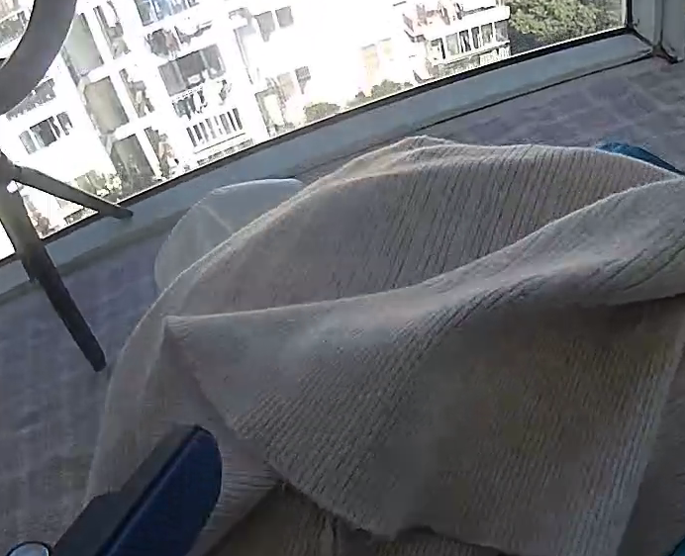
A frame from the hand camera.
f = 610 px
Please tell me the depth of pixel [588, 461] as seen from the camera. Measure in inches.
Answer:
about 6.3 in
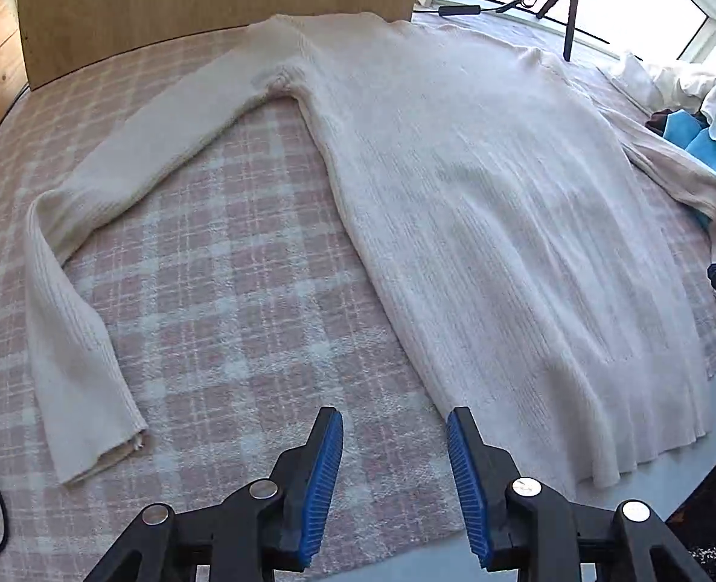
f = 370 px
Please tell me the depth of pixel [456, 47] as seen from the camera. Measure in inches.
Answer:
about 15.5 in
